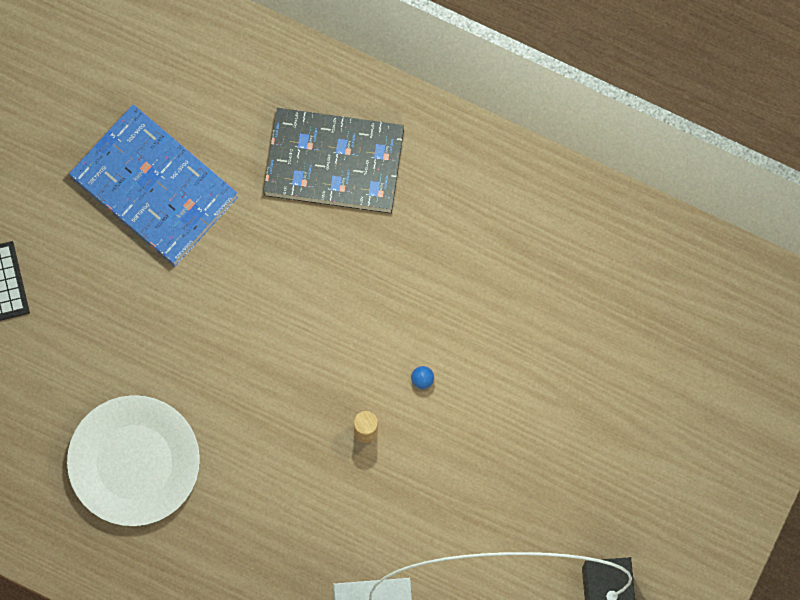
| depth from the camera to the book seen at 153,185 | 5.39 m |
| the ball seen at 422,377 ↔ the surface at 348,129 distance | 0.46 m |
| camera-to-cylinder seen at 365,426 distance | 5.25 m |
